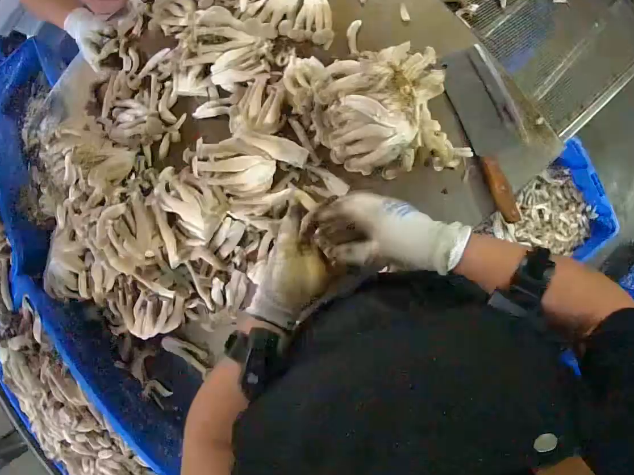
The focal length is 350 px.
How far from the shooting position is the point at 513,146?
49.1 centimetres

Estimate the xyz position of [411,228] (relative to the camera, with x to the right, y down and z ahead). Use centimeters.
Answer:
(9.7, -0.9, 35.0)

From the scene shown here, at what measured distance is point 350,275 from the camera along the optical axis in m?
0.439

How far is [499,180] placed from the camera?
500mm

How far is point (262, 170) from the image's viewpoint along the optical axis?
52.7 cm

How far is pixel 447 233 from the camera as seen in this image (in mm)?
351

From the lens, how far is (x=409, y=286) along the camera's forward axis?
37.9cm

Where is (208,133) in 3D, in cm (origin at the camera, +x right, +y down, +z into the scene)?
(-19.7, -18.0, 58.2)

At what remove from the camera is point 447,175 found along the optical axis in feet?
1.715

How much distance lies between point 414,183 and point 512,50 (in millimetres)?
432

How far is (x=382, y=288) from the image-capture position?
40.4 cm

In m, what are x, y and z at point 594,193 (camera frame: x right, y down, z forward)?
(0.976, -0.140, 0.941)

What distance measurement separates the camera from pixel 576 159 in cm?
96.1
